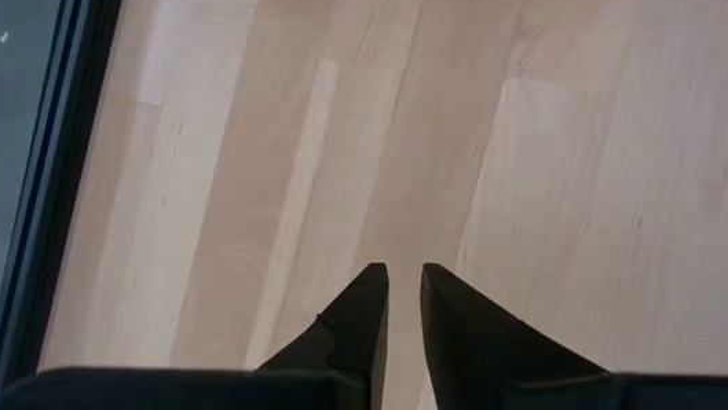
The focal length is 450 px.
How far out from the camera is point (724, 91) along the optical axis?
0.180 meters

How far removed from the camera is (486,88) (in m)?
0.210

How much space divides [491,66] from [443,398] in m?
0.166

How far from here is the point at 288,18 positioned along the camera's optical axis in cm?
24.6

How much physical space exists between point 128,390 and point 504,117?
0.652 ft

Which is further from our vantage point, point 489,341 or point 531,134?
point 531,134

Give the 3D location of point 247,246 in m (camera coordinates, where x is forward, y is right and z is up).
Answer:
(0.245, -0.065, -0.023)

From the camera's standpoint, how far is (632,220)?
0.614 ft

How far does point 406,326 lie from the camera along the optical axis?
8.43 inches

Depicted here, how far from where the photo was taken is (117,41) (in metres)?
0.284

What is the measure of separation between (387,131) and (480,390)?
0.556ft

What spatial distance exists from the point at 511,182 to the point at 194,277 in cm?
18.0

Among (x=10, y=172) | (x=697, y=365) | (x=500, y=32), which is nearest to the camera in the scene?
(x=697, y=365)

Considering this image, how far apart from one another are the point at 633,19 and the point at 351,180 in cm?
14.4

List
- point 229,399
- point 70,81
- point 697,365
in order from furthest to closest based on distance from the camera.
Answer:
point 70,81 > point 697,365 > point 229,399

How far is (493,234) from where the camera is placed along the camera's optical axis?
0.205 metres

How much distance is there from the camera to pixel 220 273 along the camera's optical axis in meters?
0.249

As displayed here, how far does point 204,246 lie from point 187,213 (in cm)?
2.3

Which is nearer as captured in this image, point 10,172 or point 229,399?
point 229,399

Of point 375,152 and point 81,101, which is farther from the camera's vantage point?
point 81,101

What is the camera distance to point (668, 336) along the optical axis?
18.0 centimetres

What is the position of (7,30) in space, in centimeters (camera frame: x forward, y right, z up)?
(164.4, -133.2, 65.1)

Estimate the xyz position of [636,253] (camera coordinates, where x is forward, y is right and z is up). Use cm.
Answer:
(18.6, 11.4, -2.0)
